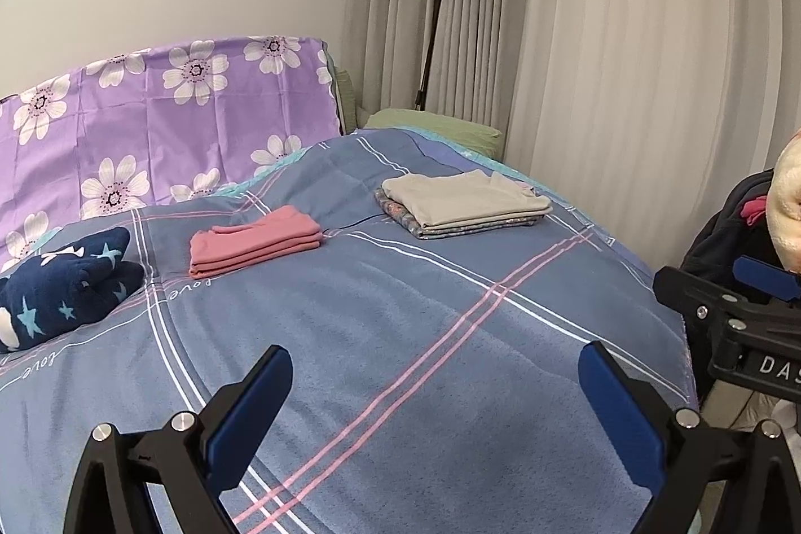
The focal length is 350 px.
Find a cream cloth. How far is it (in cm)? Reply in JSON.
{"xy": [462, 200], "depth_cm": 57.7}
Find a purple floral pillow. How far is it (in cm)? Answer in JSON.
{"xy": [171, 123], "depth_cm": 76.8}
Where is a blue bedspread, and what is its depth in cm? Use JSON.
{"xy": [440, 449], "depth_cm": 22.1}
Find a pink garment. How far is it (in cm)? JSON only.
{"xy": [221, 250], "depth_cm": 39.2}
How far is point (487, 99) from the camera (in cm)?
112.5
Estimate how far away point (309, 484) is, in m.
0.175
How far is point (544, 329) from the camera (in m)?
0.339
